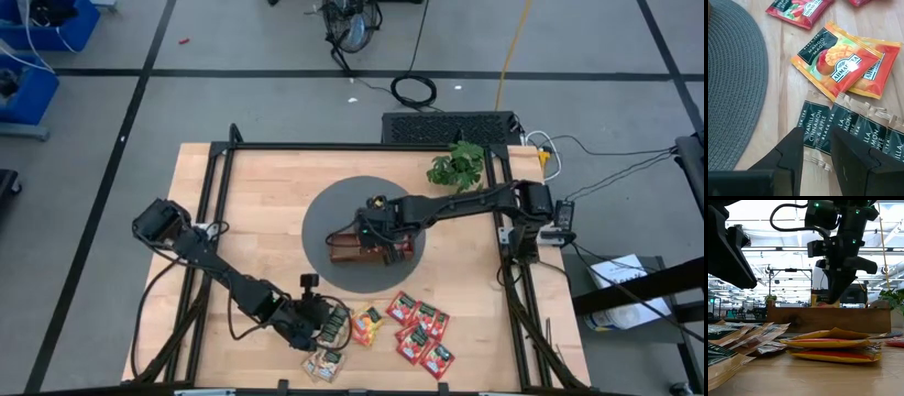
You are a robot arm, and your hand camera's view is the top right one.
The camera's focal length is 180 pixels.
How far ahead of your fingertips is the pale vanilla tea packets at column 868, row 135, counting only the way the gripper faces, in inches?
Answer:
1
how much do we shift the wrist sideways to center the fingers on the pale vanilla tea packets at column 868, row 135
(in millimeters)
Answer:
45 to the right
